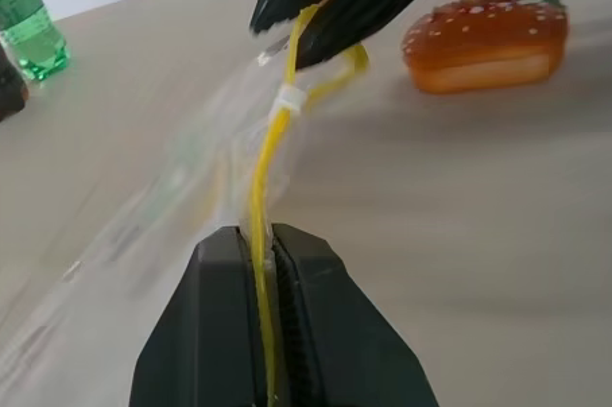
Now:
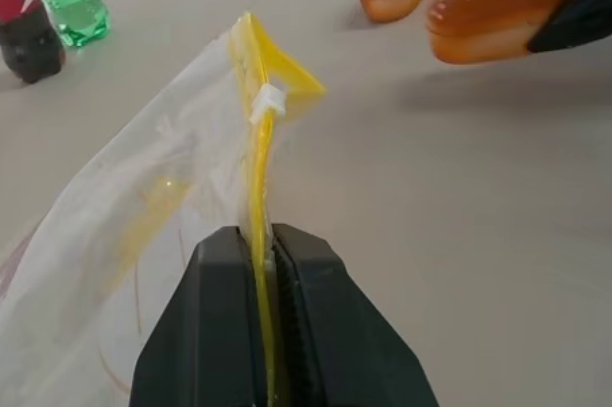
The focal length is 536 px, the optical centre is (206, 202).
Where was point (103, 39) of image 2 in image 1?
[64, 70]
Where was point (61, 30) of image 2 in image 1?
[21, 65]
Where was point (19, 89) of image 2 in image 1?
out of view
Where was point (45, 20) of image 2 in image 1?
[3, 59]
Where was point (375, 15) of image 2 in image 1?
hidden
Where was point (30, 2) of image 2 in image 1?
out of view
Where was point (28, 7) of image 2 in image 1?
out of view
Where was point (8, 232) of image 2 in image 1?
out of view
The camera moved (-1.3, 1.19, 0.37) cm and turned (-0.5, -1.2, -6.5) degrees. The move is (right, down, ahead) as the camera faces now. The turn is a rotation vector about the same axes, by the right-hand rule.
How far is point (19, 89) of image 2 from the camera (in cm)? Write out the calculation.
Same point in image 1: out of view, so can't triangulate
Estimated depth ~ 55.2 cm
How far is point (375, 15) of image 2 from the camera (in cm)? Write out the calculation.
Same point in image 1: hidden, so can't triangulate
Estimated depth ~ 38.7 cm
